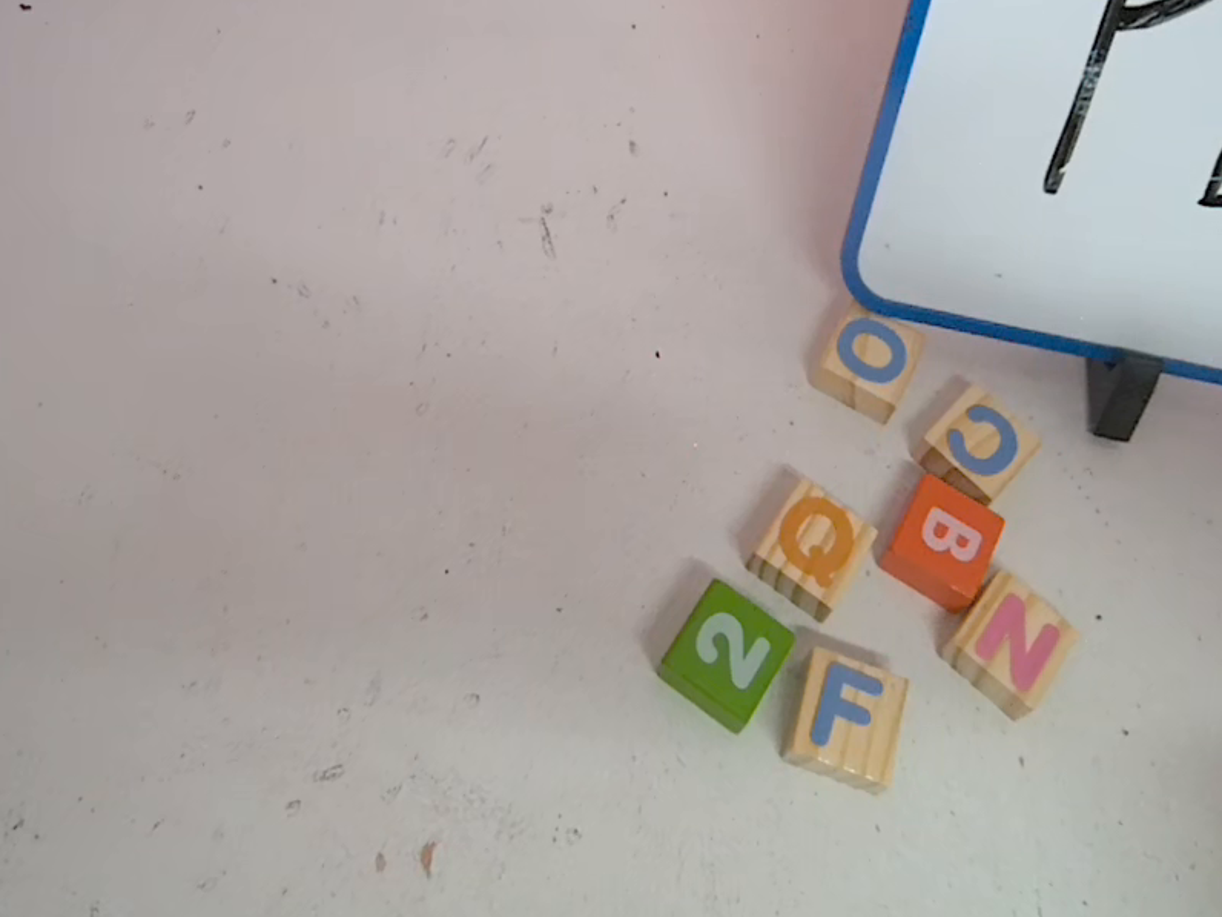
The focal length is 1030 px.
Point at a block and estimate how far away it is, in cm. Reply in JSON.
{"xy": [725, 659], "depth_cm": 30.0}
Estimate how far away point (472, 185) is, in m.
0.385
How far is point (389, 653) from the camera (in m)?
0.304
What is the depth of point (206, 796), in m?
0.282
